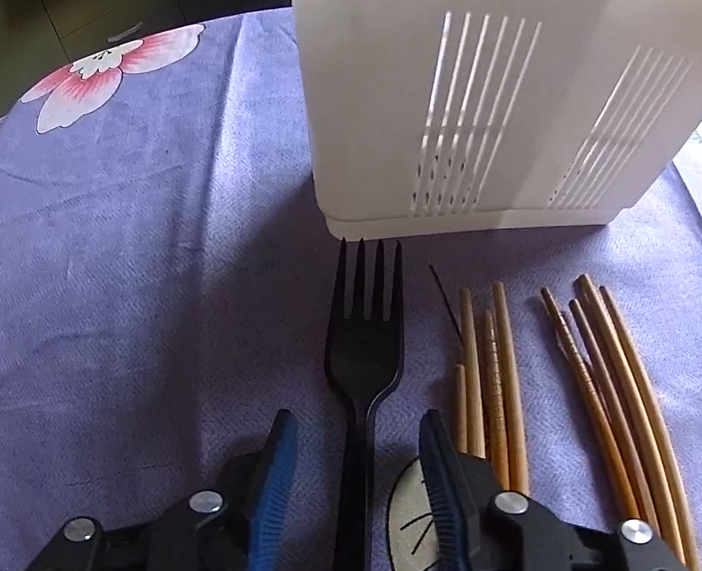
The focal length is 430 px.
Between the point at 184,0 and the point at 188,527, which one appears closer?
the point at 188,527

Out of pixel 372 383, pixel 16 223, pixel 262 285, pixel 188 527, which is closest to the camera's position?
pixel 188 527

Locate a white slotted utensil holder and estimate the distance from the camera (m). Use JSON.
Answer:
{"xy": [499, 74], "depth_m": 0.091}

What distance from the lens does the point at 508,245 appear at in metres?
0.161

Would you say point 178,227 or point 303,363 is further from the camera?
point 178,227

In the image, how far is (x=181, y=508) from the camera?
0.072 meters

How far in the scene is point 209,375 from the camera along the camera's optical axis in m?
0.137

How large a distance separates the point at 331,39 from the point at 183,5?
1698 millimetres

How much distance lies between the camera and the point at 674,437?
123 mm

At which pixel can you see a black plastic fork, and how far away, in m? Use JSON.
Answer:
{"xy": [361, 419], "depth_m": 0.125}

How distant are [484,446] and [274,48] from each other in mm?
235

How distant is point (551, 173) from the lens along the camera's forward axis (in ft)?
0.422

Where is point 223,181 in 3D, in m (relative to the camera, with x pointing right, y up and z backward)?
(-0.055, 0.045, -0.175)

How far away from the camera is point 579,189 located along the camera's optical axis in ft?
0.450

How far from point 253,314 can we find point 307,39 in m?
0.094

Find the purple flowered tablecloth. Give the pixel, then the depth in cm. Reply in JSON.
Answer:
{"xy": [119, 350], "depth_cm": 14.1}

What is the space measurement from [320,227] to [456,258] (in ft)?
0.173

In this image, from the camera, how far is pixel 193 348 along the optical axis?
14.1 centimetres

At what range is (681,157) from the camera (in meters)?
0.194

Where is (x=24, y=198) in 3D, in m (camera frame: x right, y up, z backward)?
(-0.179, 0.052, -0.180)
